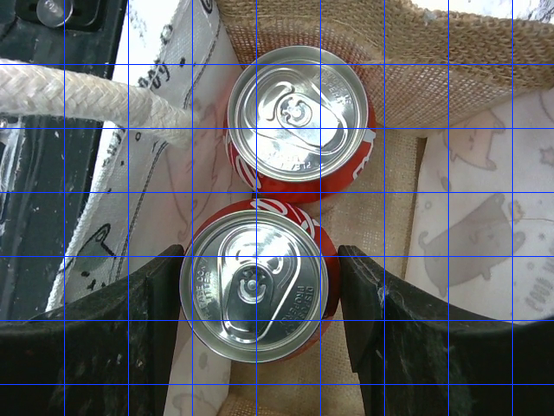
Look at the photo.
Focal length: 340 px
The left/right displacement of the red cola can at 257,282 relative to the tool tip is 1 millimetre to the left.
